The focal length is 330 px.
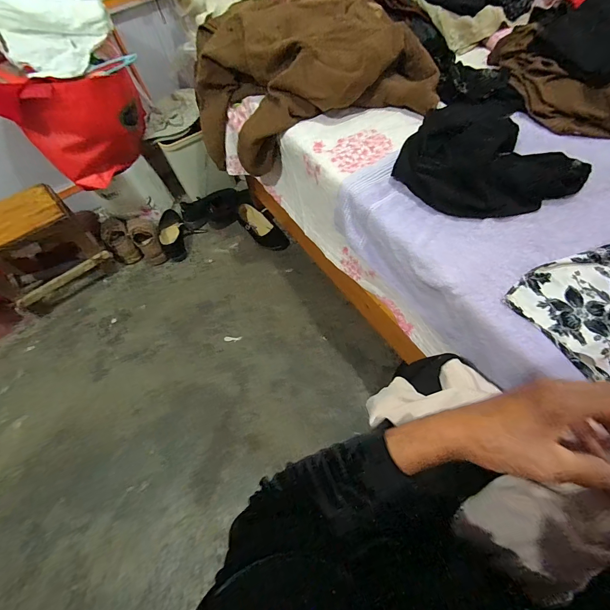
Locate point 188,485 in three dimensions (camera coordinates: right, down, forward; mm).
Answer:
(-302, 472, 912)

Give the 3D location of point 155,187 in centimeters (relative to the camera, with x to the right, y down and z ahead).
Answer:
(-55.5, -44.5, 126.9)

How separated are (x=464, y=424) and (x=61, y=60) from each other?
1264 mm

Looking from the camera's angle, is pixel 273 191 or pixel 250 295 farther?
pixel 250 295

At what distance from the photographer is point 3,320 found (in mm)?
1109

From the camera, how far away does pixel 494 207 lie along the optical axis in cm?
57.5

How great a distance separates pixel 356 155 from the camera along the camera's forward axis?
717mm

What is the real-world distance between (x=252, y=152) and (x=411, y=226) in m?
0.46

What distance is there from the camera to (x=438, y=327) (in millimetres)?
638

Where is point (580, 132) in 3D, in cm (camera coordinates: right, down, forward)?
(59.9, -37.6, 65.7)

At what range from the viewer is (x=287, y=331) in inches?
42.93

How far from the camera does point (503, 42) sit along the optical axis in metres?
0.79

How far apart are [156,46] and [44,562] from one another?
60.95 inches

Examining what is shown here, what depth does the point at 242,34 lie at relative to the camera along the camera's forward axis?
779mm

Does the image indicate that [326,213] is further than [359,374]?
No

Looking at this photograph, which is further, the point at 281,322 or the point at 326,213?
the point at 281,322

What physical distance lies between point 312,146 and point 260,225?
1.858ft

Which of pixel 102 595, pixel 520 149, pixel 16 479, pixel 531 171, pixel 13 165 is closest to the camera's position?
pixel 531 171

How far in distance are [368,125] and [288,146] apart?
19.8 cm

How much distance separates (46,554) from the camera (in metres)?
0.90

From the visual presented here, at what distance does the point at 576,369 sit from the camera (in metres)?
0.46

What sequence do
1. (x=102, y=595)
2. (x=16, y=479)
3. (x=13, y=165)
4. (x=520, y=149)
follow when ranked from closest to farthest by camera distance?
(x=520, y=149)
(x=102, y=595)
(x=16, y=479)
(x=13, y=165)

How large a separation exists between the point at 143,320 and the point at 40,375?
12.61 inches
